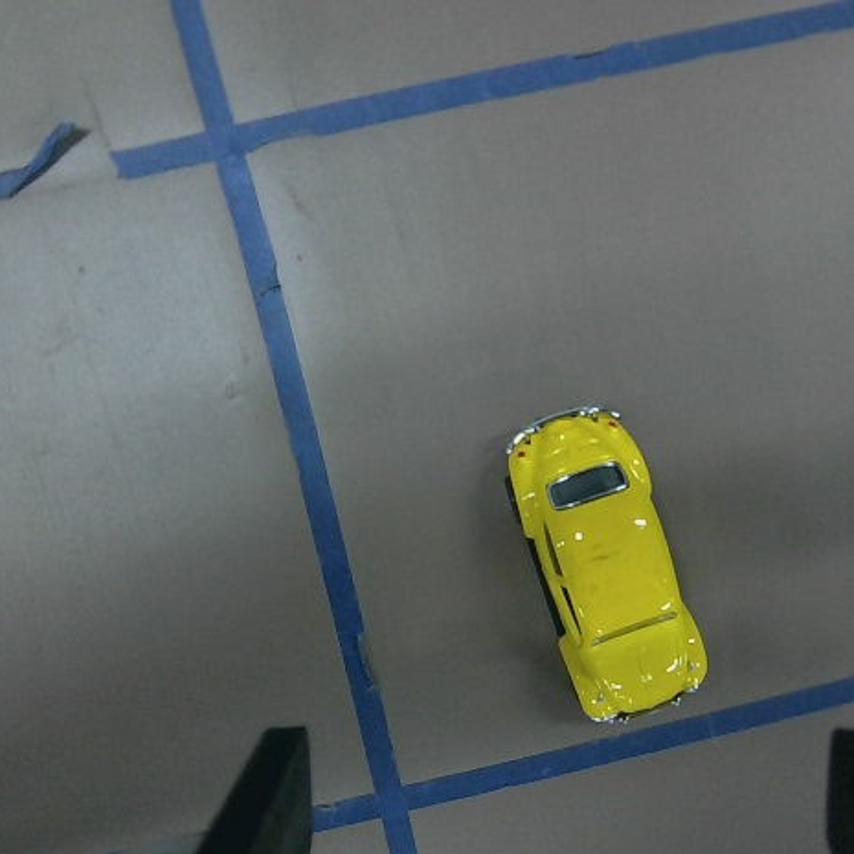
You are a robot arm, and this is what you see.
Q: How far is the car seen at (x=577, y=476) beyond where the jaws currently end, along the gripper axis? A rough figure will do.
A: Approx. 11 cm.
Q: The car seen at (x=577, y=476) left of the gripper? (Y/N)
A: N
